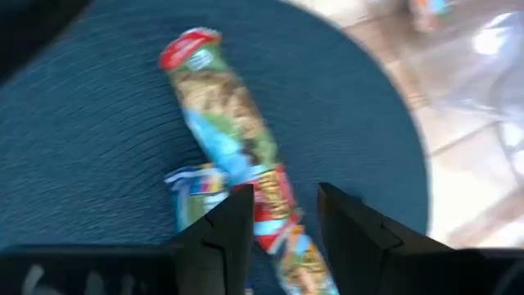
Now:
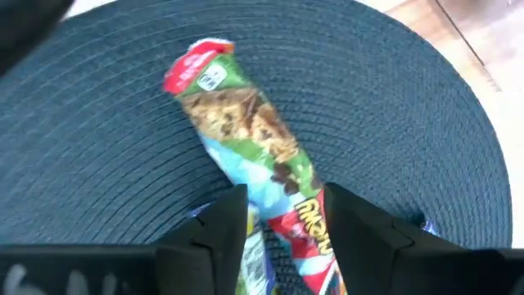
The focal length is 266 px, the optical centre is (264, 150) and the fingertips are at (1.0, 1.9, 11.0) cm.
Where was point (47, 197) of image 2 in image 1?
[38, 148]
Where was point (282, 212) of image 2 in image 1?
[245, 180]
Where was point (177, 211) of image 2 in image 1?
[155, 173]
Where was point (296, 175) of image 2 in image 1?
[259, 149]
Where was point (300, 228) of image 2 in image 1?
[258, 194]
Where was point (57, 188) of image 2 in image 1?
[48, 140]
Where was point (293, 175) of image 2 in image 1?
[257, 149]
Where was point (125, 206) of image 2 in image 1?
[109, 163]
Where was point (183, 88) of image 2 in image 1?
[176, 65]
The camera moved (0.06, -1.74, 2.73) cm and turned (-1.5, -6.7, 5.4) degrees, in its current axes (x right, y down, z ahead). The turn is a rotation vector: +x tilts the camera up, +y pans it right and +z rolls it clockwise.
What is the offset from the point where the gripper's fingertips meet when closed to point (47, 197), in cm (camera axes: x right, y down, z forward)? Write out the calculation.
Same point in image 1: (38, 148)
Lens distortion: small
Corrected for the turn = (38, 148) rotated by (1.5, 6.7, -5.4) degrees = (87, 160)
Shift in x = 87 - 47 = 40 px
Pixels from centre = 87 - 264 = -177 px
Depth = (focal length * move right - pixels from centre * move ahead) / shift = (266 * 0.06 - (-177) * 2.73) / 40 = (15.96 - (-483.21)) / 40 = 499.17 / 40 = 12.5 cm
Right of the camera = (x - centre x) * depth / focal length = (47 - 264) * 12.5 / 266 = -10.2 cm
Down from the camera = (y - centre y) * depth / focal length = (197 - 150) * 12.5 / 266 = 2.2 cm
From the fingertips = (right, down, depth) - fingertips = (-10.2, 2.2, 12.5) - (1.0, 1.9, 11.0) = (-11.2, 0.3, 1.5) cm
Between the fingers? no
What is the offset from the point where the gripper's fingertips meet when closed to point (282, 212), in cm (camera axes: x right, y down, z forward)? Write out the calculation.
Same point in image 1: (245, 180)
Lens distortion: small
Corrected for the turn = (245, 180) rotated by (1.5, 6.7, -5.4) degrees = (279, 173)
Shift in y = 173 - 212 = -39 px
Pixels from centre = 173 - 150 = 23 px
Depth = (focal length * move down - pixels from centre * move ahead) / shift = (266 * (-1.74) - 23 * 2.73) / (-39) = (-462.84 - 62.79) / (-39) = -525.63 / (-39) = 13.5 cm
Right of the camera = (x - centre x) * depth / focal length = (282 - 264) * 13.5 / 266 = 0.9 cm
Down from the camera = (y - centre y) * depth / focal length = (212 - 150) * 13.5 / 266 = 3.1 cm
From the fingertips = (right, down, depth) - fingertips = (0.9, 3.1, 13.5) - (1.0, 1.9, 11.0) = (-0.1, 1.2, 2.5) cm
Between the fingers? no
